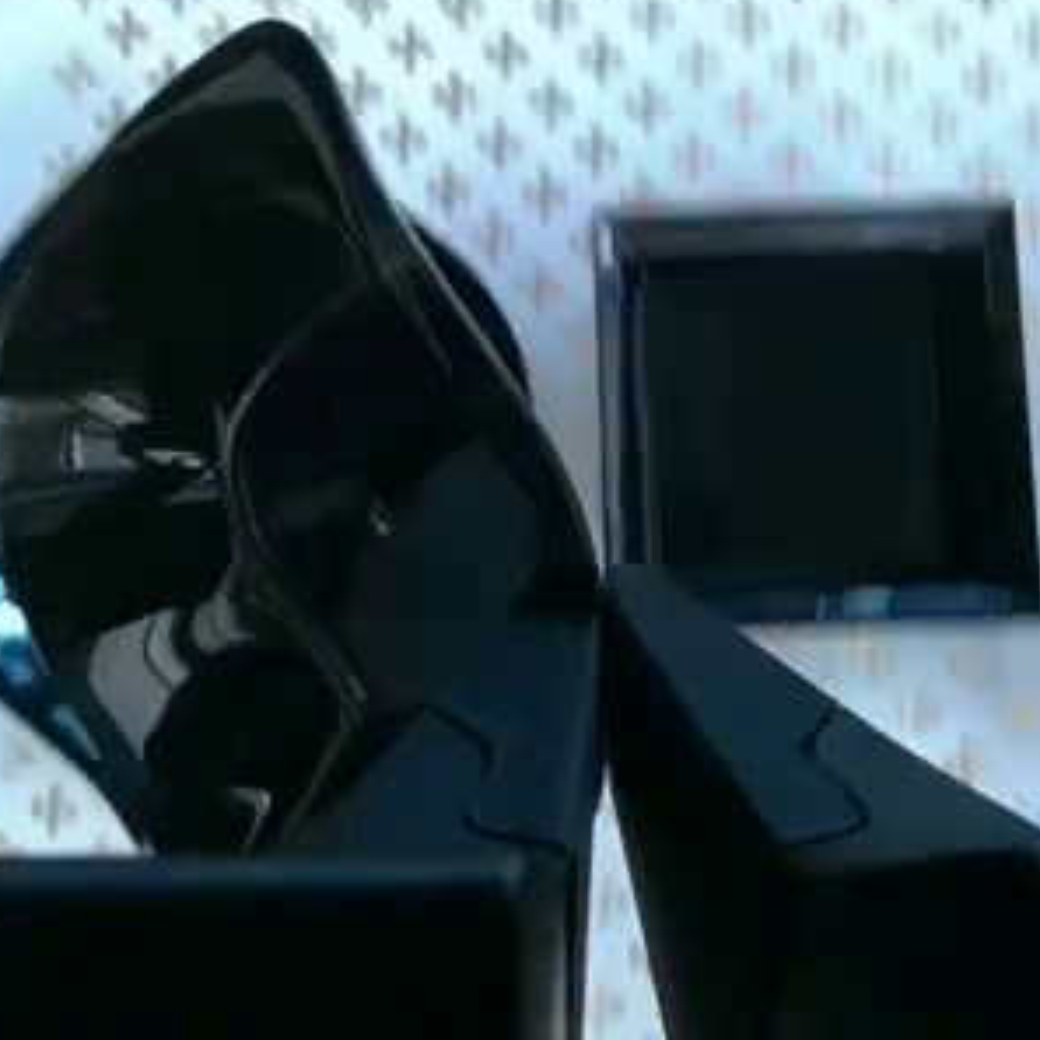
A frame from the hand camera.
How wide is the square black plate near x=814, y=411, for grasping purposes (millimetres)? 63 millimetres
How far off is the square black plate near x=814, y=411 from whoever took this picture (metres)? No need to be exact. 0.17 metres
